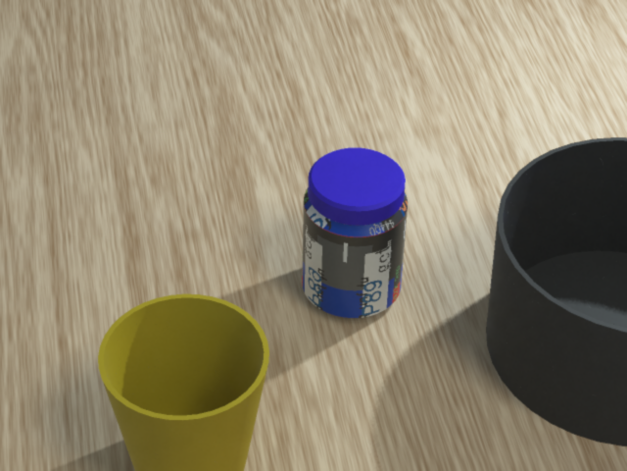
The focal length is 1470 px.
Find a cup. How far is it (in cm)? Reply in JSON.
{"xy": [185, 378], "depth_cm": 83.9}
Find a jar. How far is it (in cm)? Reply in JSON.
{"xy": [354, 233], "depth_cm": 86.7}
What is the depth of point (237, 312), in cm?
80.1
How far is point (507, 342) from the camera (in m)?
0.860
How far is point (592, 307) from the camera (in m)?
0.926
